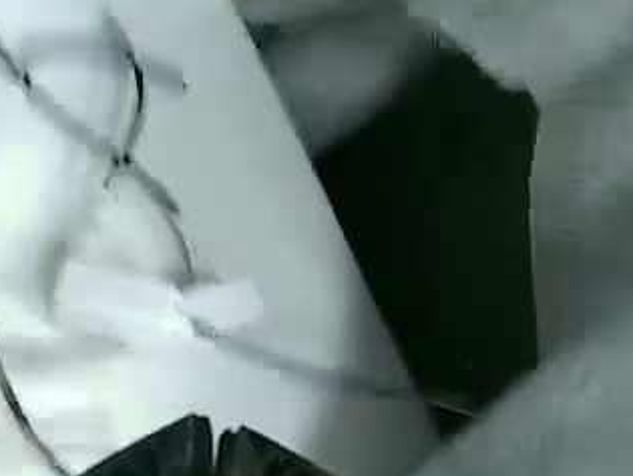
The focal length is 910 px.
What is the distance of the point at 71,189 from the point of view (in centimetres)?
40.7

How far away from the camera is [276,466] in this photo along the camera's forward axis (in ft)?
0.368

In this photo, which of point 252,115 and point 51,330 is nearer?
point 51,330

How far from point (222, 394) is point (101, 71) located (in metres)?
0.171

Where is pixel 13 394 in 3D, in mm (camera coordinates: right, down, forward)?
(-118, 61, 345)

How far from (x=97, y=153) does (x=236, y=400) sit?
13.3cm

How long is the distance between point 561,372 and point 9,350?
0.212m

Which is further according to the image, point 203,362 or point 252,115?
point 252,115

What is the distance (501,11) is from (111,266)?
196 millimetres

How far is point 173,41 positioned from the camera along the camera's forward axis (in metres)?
0.494

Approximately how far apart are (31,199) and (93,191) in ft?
0.111

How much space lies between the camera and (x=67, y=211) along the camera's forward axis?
40.0cm

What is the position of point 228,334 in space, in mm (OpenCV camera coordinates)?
(-42, 46, 433)

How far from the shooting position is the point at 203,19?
52.0 centimetres

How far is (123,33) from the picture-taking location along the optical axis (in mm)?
472

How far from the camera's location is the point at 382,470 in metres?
0.465

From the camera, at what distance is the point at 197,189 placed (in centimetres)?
46.1

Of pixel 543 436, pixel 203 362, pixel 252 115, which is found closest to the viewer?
pixel 543 436

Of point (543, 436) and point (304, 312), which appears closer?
point (543, 436)

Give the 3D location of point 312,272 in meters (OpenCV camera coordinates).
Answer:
(-0.002, 0.018, 0.491)

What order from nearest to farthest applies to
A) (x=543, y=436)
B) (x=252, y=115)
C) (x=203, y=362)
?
1. (x=543, y=436)
2. (x=203, y=362)
3. (x=252, y=115)

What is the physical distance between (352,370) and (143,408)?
13.4 centimetres

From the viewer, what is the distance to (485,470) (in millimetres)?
349
